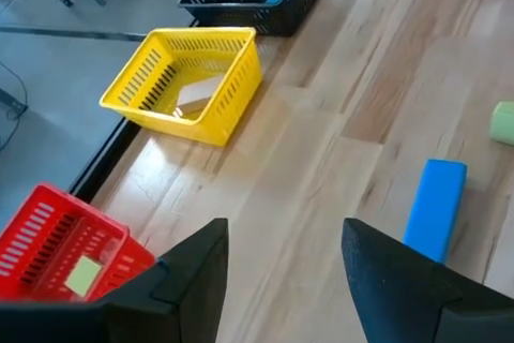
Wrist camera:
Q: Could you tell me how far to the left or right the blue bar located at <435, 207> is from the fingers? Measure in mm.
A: 101 millimetres to the right, more or less.
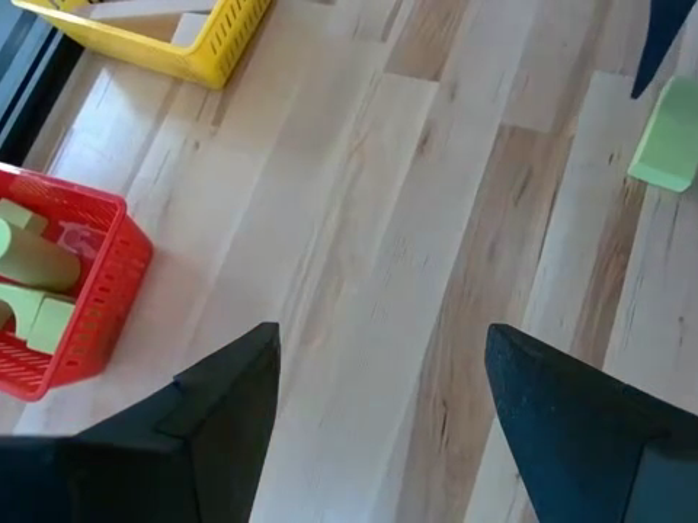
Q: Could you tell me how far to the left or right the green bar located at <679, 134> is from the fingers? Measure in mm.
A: 169 millimetres to the right, more or less.
